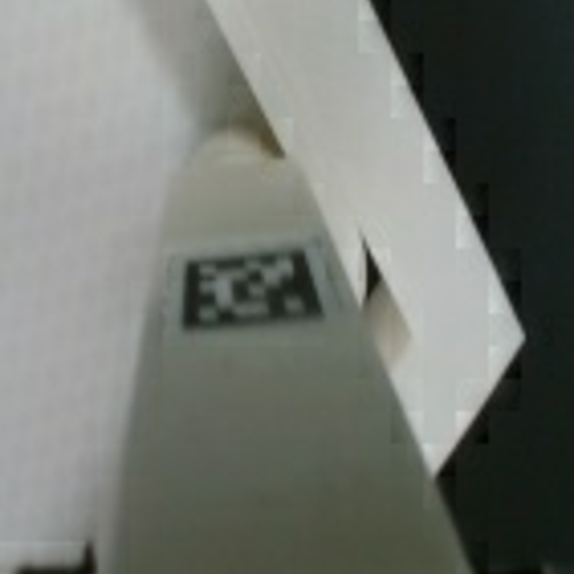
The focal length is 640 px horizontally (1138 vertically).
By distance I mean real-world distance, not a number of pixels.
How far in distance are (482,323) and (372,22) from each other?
0.051 m

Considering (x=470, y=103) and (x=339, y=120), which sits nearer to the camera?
(x=339, y=120)

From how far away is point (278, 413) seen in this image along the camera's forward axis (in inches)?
2.96

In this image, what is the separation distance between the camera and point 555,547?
0.210 meters

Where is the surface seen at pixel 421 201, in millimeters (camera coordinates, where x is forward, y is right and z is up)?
(159, 32, 12)

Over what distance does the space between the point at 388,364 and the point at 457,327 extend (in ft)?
0.058

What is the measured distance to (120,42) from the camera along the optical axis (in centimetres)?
16.9

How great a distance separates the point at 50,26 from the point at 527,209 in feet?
0.448

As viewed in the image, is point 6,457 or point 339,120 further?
point 6,457

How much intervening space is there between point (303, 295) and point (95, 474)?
109 mm

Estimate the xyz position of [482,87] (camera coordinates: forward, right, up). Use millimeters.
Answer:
(185, 54, 31)

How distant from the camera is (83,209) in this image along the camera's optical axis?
17.4cm

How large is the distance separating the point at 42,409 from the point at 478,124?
0.132 metres

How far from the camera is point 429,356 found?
0.544 ft

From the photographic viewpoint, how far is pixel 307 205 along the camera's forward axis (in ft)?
0.446

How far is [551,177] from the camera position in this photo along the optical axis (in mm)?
191

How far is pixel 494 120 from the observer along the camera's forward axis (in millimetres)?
187

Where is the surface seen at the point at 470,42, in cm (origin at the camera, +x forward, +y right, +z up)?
(18.3, 5.0, 3.8)

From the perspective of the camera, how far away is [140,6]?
0.169 m

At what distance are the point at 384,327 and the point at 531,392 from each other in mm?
57

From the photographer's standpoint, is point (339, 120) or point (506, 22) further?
point (506, 22)
